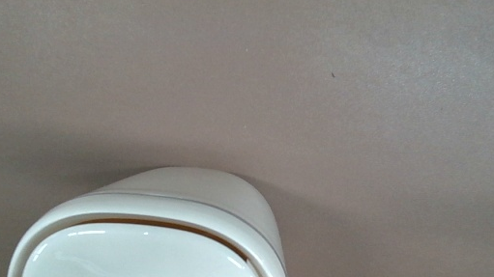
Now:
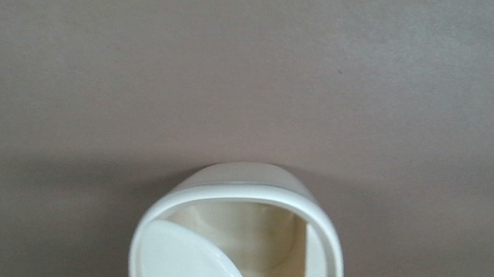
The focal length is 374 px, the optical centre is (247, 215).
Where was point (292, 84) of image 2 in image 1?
[274, 82]
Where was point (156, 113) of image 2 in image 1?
[106, 95]
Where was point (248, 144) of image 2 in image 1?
[214, 147]
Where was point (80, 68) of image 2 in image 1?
[20, 28]
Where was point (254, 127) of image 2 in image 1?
[223, 128]
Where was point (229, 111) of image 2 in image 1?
[195, 105]
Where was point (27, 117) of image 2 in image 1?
out of view
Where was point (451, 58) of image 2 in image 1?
[468, 76]
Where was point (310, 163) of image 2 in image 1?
[285, 180]
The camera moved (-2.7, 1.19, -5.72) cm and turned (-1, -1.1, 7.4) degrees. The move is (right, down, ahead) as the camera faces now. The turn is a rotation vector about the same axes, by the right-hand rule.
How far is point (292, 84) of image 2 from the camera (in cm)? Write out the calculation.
In image 1: (274, 82)
Lens distortion: small
Corrected for the turn = (274, 82) rotated by (1, 1.1, -7.4) degrees = (263, 72)
Parallax in x = 263 − 292 = -29 px
Pixels from centre = 263 − 247 = 16 px
Depth = (focal length × move right − pixels from centre × move ahead) / parallax = (374 × (-2.7) − 16 × (-5.72)) / (-29) = (-1009.8 − (-91.52)) / (-29) = -918.28 / (-29) = 31.7 cm
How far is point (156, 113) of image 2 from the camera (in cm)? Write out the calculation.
In image 1: (106, 95)
Lens distortion: small
Corrected for the turn = (106, 95) rotated by (1, 1.1, -7.4) degrees = (99, 107)
Parallax in x = 99 − 156 = -57 px
Pixels from centre = 99 − 247 = -148 px
Depth = (focal length × move right − pixels from centre × move ahead) / parallax = (374 × (-2.7) − (-148) × (-5.72)) / (-57) = (-1009.8 − 846.56) / (-57) = -1856.36 / (-57) = 32.6 cm
